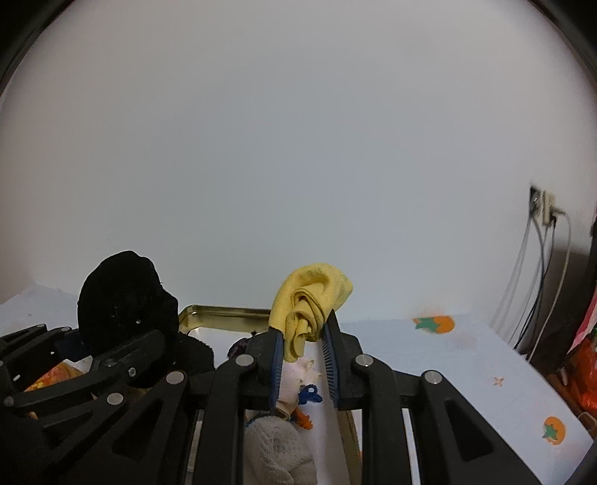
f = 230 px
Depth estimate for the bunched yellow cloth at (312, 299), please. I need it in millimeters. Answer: 113 millimetres
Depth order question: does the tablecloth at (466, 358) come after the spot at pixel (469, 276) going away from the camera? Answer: nope
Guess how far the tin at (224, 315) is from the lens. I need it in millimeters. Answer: 350 millimetres
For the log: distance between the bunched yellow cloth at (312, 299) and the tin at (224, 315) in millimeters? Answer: 280 millimetres
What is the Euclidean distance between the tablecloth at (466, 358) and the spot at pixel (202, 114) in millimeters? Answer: 622 millimetres
